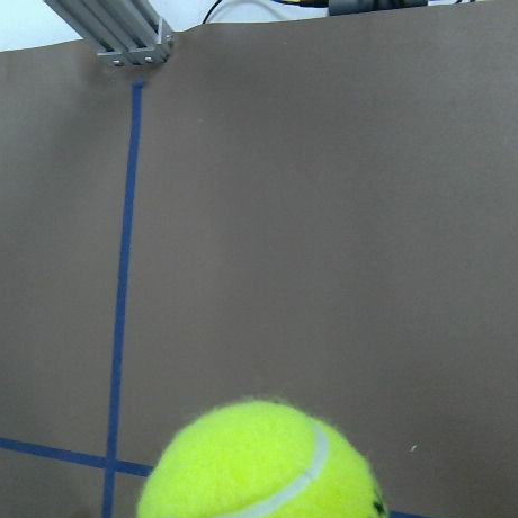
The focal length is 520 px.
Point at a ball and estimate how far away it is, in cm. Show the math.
Pixel: (258, 470)
Endpoints: (153, 470), (369, 470)
Span in pixels = 369 - 153 = 216 px
Actual span ≈ 5.5 cm
Distance from the camera = focal length * actual span / span in pixels = 520 * 5.5 / 216 = 13.2 cm
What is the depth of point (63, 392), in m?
0.484
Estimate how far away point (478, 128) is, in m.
0.393
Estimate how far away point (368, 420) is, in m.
0.395
